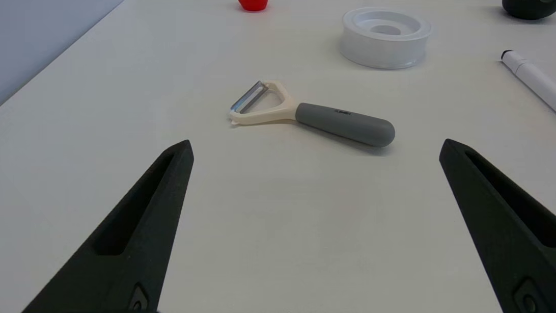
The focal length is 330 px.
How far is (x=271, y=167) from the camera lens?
0.257m

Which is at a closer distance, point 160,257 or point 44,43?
point 160,257

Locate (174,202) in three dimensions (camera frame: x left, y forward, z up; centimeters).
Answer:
(3.2, 10.4, -1.4)

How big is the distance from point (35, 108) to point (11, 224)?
152 mm

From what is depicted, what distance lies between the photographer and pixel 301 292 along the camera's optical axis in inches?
7.08

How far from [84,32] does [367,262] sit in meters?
0.489

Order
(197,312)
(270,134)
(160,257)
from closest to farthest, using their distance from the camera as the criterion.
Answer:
(160,257) < (197,312) < (270,134)

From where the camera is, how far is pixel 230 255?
200 millimetres

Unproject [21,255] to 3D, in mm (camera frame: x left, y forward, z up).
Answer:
(157, 207, -61)

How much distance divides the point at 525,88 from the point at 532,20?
0.221m

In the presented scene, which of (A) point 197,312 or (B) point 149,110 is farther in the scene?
(B) point 149,110

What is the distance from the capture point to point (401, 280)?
0.596ft

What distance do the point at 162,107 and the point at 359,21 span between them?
0.256m

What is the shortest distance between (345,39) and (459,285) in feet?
0.974

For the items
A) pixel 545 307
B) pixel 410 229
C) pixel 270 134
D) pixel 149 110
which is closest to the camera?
pixel 545 307

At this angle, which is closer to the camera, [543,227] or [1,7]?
[543,227]

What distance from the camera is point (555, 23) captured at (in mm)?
463

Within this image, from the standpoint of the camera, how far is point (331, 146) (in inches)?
10.74

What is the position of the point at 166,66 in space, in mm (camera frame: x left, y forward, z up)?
(129, 391, 105)

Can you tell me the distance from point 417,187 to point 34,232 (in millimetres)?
262

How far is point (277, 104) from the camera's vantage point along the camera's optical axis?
0.318 m

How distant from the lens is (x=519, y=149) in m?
0.262

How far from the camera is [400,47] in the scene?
0.350 m
